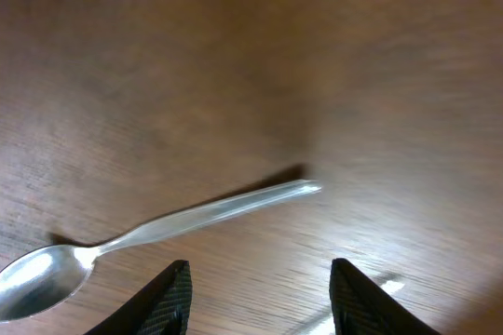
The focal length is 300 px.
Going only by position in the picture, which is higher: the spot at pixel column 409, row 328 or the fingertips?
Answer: The fingertips
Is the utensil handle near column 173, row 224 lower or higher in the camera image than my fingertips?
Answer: Higher
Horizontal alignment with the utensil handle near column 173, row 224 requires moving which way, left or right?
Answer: Left
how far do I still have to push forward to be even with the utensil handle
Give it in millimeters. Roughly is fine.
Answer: 33 millimetres
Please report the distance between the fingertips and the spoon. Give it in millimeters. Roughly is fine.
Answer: 116 millimetres
